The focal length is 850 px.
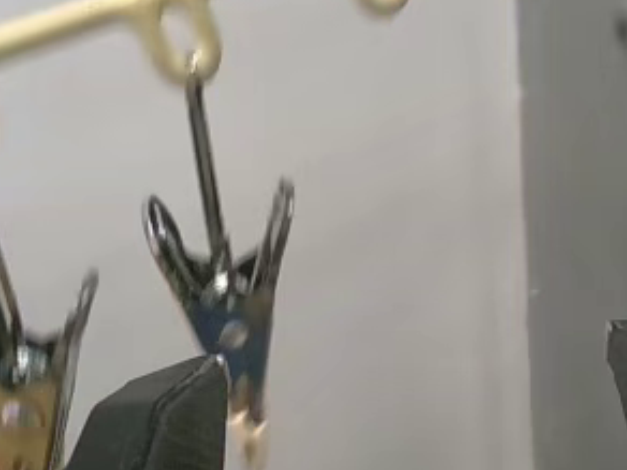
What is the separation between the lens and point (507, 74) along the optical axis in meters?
0.894

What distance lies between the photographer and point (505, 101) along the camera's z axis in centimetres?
90.6

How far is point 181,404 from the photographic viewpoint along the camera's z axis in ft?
0.284

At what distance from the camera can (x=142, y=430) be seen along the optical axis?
7.9cm

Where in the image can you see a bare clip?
[220, 301]
